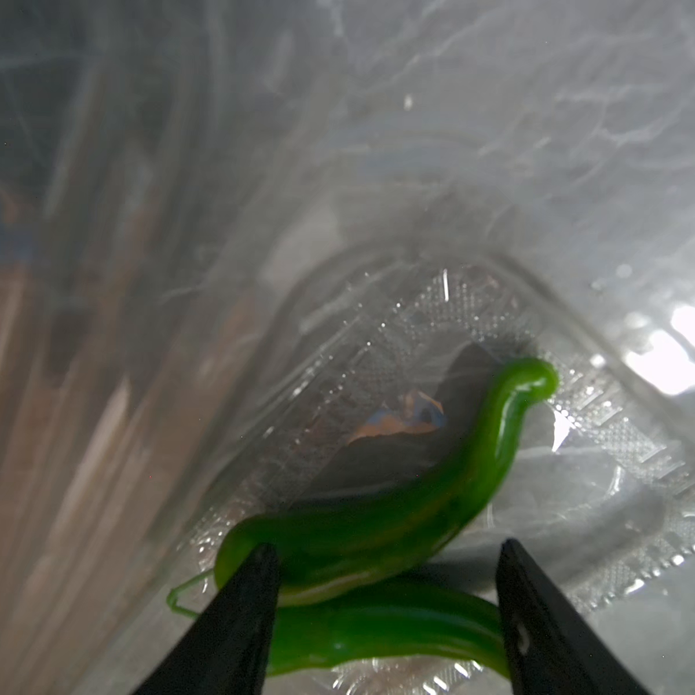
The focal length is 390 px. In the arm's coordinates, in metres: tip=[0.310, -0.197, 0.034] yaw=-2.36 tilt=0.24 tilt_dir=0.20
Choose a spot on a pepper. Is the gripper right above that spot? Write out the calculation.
Pepper: at (351, 544)
Going straight down, the gripper lands at: (396, 541)
Error right in the picture ≈ -0.013 m
Error up in the picture ≈ -0.001 m
Picture right, in the arm's axes = (cos(yaw), sin(yaw)) = (cos(-2.36), sin(-2.36)) = (-0.710, -0.704)
Picture up, in the arm's axes = (-sin(yaw), cos(yaw)) = (0.704, -0.710)
Move = error right × picture right + error up × picture up = -0.013 × (-0.710, -0.704) + (-0.001) × (0.704, -0.710) = (0.009, 0.010) m
Goal = tip + move = (0.310, -0.197) + (0.009, 0.010) = (0.319, -0.187) m
Length of the move = √(0.009² + 0.010²) = 0.013 m
Lined up (within 0.02 m)? 0.013 < 0.02, so yes
